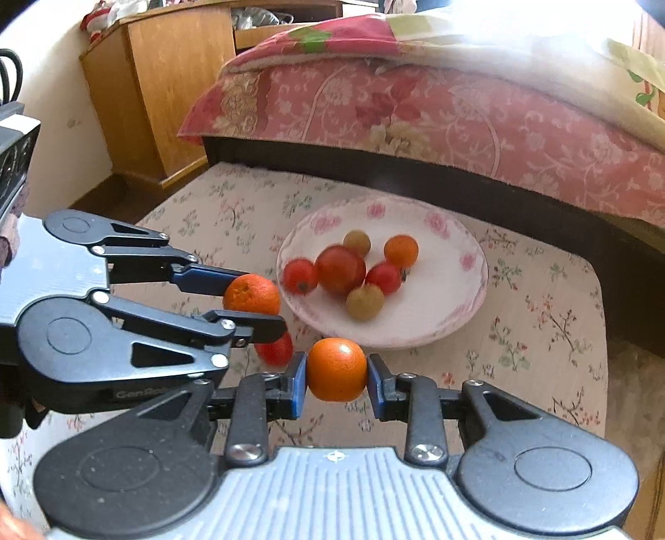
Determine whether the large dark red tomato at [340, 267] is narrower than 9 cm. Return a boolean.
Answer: true
